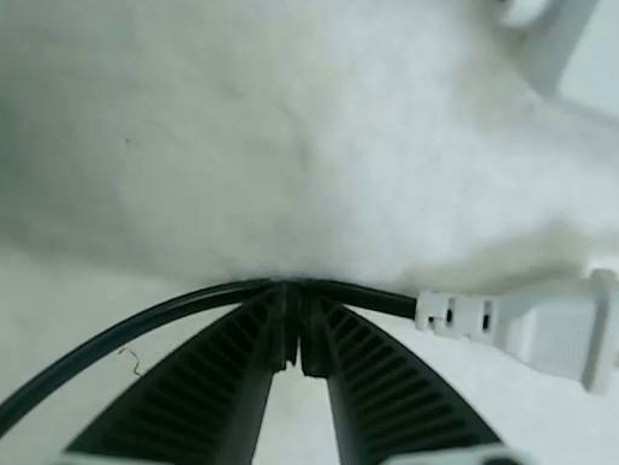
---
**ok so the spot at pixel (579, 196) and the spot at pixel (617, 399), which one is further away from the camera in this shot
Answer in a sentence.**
Of the spot at pixel (579, 196) and the spot at pixel (617, 399), the camera is farther from the spot at pixel (617, 399).

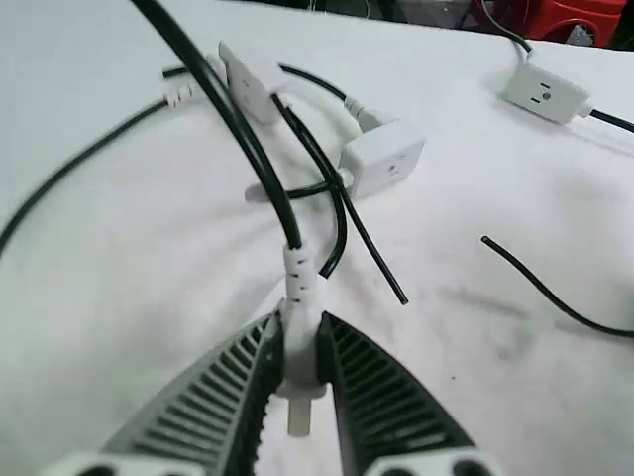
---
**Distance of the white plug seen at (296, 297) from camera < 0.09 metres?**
no

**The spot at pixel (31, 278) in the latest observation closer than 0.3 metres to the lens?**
yes

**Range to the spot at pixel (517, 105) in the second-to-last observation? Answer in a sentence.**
The spot at pixel (517, 105) in the second-to-last observation sits 0.122 metres from the camera.

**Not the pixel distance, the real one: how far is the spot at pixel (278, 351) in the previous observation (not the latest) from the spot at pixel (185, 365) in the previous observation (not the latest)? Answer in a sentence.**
The Euclidean distance from the spot at pixel (278, 351) in the previous observation (not the latest) to the spot at pixel (185, 365) in the previous observation (not the latest) measures 0.023 metres.

